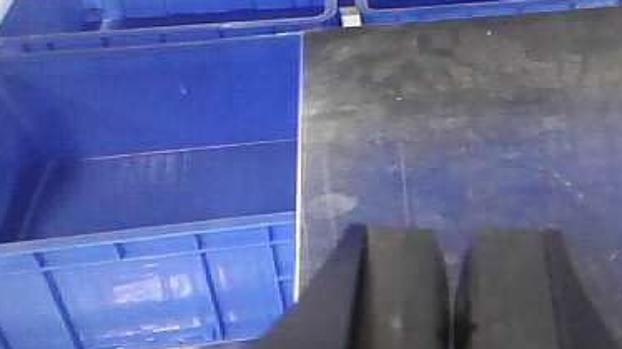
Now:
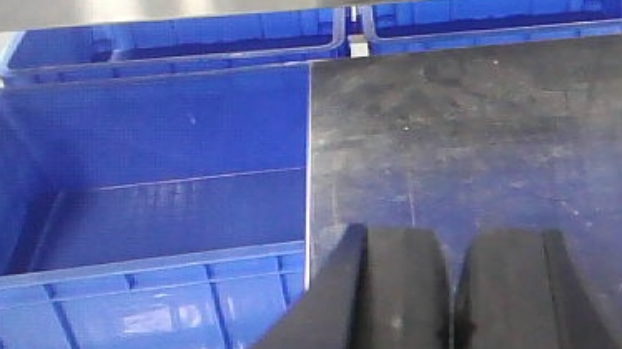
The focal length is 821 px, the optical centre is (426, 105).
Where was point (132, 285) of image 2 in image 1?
[122, 254]
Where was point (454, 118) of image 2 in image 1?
[446, 89]
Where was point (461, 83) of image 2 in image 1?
[454, 54]
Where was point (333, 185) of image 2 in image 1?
[324, 155]
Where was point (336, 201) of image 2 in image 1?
[328, 171]
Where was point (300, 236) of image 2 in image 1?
[291, 206]
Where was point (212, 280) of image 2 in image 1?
[202, 250]
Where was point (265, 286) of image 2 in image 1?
[256, 257]
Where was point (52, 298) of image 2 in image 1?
[42, 267]
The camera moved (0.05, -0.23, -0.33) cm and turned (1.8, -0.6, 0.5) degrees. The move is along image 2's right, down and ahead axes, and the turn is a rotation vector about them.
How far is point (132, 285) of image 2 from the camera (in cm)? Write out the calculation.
Match in image 1: (122, 254)
Lens distortion: small
Corrected for the turn = (122, 254) rotated by (-1.8, 0.6, -0.5) degrees = (131, 283)
Parallax in y = 283 - 285 = -2 px, too small to triangulate
Depth ~ 72.6 cm
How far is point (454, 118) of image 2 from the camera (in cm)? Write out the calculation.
Match in image 1: (446, 89)
Lens distortion: small
Corrected for the turn = (446, 89) rotated by (-1.8, 0.6, -0.5) degrees = (455, 115)
Parallax in y = 115 - 118 = -3 px, too small to triangulate
Depth ~ 48.2 cm
